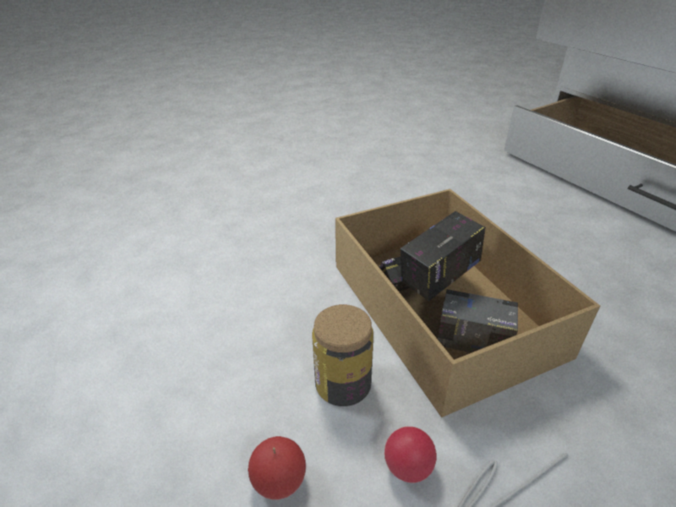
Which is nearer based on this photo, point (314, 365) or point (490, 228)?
point (314, 365)

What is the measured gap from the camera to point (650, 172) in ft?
3.31

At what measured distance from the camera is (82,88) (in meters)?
1.86

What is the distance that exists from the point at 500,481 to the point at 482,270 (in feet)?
1.37

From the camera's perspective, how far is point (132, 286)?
90.5 cm

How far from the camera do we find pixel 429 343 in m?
0.64

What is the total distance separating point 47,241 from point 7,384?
15.90 inches

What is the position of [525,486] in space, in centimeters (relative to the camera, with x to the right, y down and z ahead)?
(23.8, 29.6, 58.8)

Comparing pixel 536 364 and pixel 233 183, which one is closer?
pixel 536 364

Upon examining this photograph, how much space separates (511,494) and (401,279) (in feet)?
1.14

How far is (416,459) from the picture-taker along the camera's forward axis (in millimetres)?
561

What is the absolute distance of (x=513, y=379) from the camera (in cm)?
69.9

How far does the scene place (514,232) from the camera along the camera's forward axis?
1035mm

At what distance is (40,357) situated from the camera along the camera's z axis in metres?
0.77

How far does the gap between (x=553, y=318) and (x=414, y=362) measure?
0.26 meters

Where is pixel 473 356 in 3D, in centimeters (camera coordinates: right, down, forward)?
(17.8, 13.5, 60.8)
